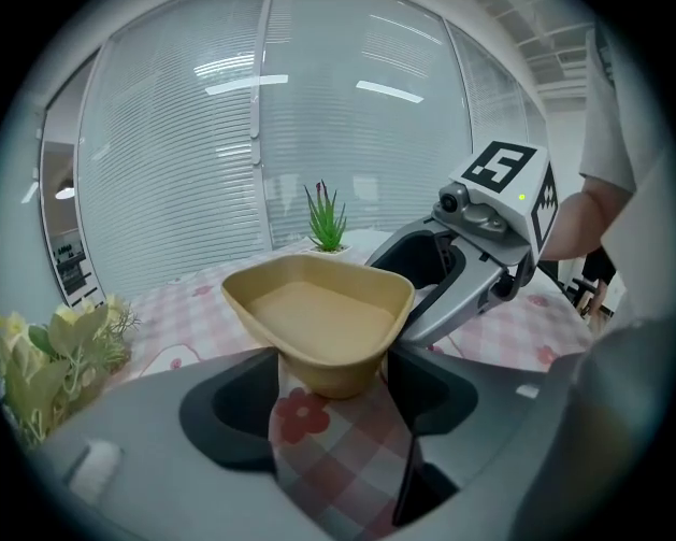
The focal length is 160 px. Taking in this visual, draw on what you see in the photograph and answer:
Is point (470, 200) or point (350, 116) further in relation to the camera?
point (350, 116)

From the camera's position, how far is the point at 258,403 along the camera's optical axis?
6.4cm

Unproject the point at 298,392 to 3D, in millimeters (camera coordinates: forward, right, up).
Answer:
(98, -28, -86)

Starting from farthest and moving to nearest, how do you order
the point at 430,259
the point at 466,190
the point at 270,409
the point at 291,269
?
1. the point at 291,269
2. the point at 430,259
3. the point at 466,190
4. the point at 270,409

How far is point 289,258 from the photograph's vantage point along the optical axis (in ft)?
0.653

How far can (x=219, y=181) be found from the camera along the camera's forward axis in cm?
45.8

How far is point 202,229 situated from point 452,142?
4.011 ft

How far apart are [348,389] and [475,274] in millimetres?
116

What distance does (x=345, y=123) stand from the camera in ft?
1.593

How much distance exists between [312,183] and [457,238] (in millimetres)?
552

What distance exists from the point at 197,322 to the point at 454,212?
0.995ft

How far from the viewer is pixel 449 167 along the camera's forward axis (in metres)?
0.650

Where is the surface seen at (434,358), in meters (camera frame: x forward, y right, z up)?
(0.061, 0.042, -0.039)

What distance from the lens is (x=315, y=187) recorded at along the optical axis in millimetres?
558

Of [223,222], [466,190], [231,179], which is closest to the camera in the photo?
[466,190]

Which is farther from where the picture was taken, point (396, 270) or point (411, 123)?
point (411, 123)

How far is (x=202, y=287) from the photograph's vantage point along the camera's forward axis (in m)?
0.232

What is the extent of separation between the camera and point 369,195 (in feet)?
2.030

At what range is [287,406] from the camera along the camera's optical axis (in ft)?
0.288

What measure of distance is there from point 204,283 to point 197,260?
445 mm

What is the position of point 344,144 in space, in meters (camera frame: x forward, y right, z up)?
(0.519, 0.025, 0.474)

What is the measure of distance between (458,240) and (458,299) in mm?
61

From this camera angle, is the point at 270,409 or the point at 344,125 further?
the point at 344,125
